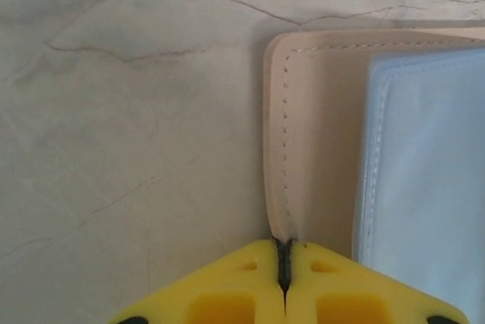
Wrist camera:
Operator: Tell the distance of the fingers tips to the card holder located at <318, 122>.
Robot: My estimate: 3.1 cm.
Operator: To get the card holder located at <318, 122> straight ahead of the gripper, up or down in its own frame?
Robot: You'd move up.
